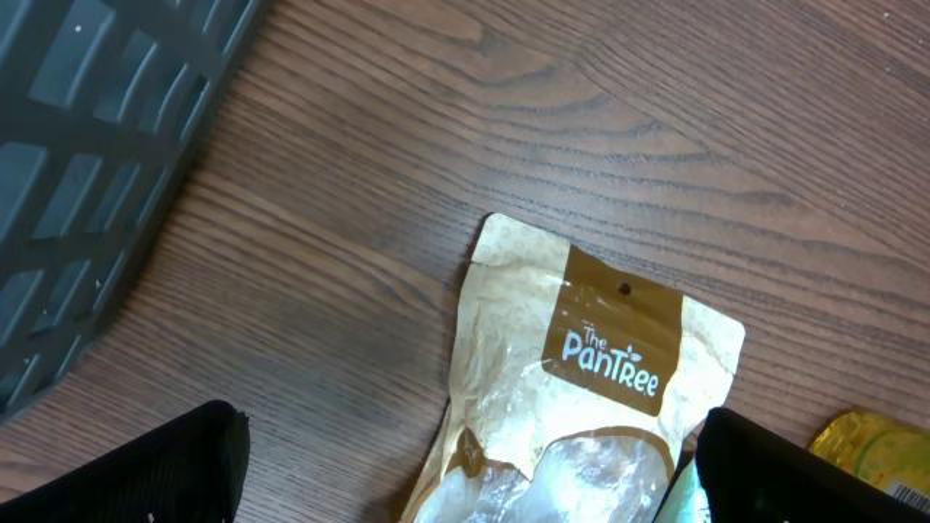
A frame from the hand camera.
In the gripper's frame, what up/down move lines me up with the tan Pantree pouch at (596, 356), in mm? 60 millimetres down
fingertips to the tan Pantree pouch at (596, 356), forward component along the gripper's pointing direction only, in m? 0.103 metres
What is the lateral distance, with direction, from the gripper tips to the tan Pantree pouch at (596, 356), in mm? 60 millimetres to the right
